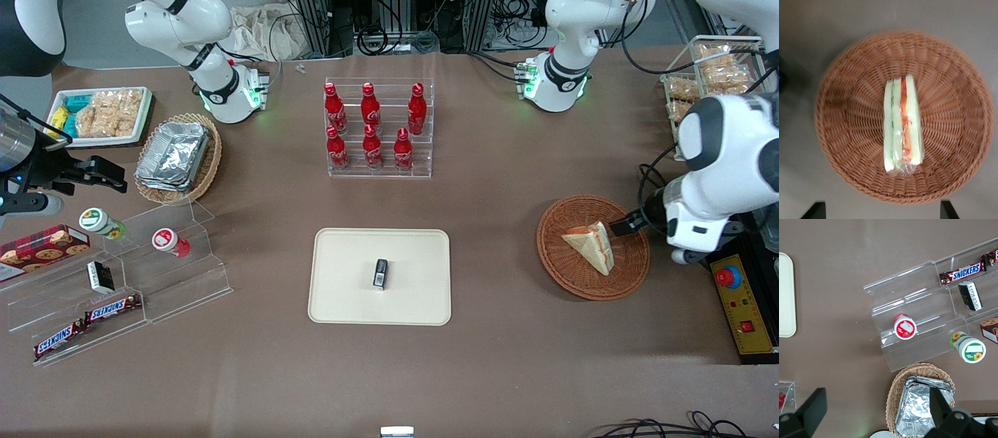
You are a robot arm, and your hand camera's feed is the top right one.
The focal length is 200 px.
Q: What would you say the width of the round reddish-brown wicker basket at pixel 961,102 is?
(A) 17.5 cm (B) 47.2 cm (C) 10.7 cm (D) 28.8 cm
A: D
